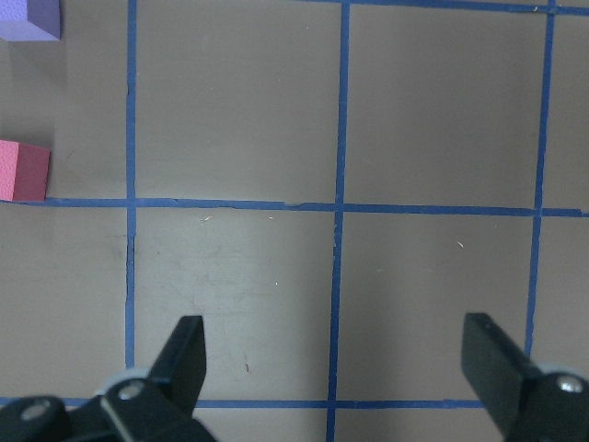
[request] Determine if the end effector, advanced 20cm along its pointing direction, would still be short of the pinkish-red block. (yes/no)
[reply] Yes.
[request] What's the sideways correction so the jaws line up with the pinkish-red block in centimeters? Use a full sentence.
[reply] The sideways correction needed to align the end effector with the pinkish-red block is 30.4cm left.
